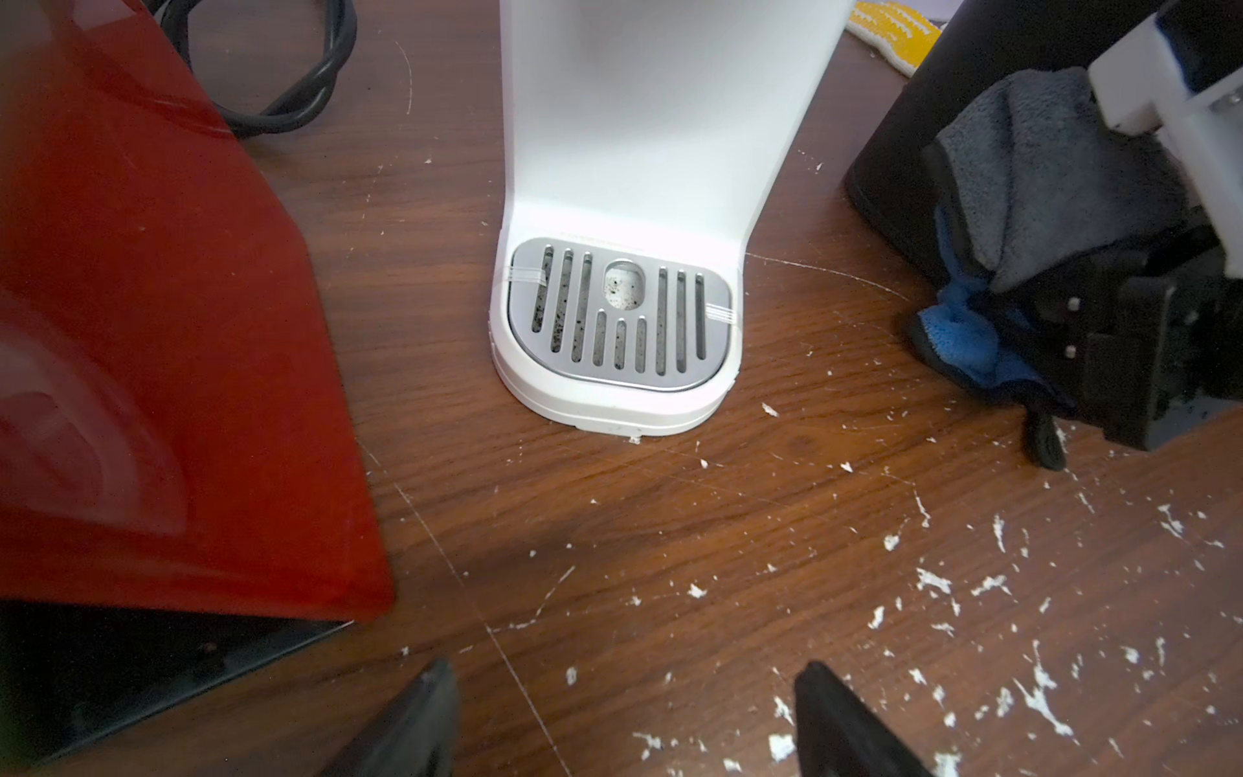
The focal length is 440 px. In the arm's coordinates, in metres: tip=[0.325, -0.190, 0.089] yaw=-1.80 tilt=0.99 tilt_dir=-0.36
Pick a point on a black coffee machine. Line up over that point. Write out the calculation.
Black coffee machine: pixel (955, 82)
Where the gripper would land: (581, 658)
Offset right in the picture ≈ 0.183 m
Offset up in the picture ≈ 0.257 m
Picture right, in the arm's axes = (cos(yaw), sin(yaw)) = (cos(-1.80), sin(-1.80)) = (-0.227, -0.974)
Picture up, in the arm's axes = (-sin(yaw), cos(yaw)) = (0.974, -0.227)
Move = offset right × picture right + offset up × picture up = 0.183 × (-0.227, -0.974) + 0.257 × (0.974, -0.227) = (0.209, -0.237) m
New position = tip + move = (0.325, -0.190) + (0.209, -0.237) = (0.534, -0.427) m
Length of the move = √(0.209² + (-0.237)²) = 0.316 m
Already lined up (within 0.02 m)? 0.316 ≥ 0.02, so no
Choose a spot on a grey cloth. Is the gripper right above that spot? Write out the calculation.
Grey cloth: pixel (1049, 181)
Where the gripper would land: (581, 658)
Offset right in the picture ≈ 0.186 m
Offset up in the picture ≈ 0.171 m
Picture right, in the arm's axes = (cos(yaw), sin(yaw)) = (cos(-1.80), sin(-1.80)) = (-0.227, -0.974)
Picture up, in the arm's axes = (-sin(yaw), cos(yaw)) = (0.974, -0.227)
Move = offset right × picture right + offset up × picture up = 0.186 × (-0.227, -0.974) + 0.171 × (0.974, -0.227) = (0.124, -0.220) m
New position = tip + move = (0.325, -0.190) + (0.124, -0.220) = (0.449, -0.410) m
Length of the move = √(0.124² + (-0.220)²) = 0.253 m
Lined up (within 0.02 m)? 0.253 ≥ 0.02, so no
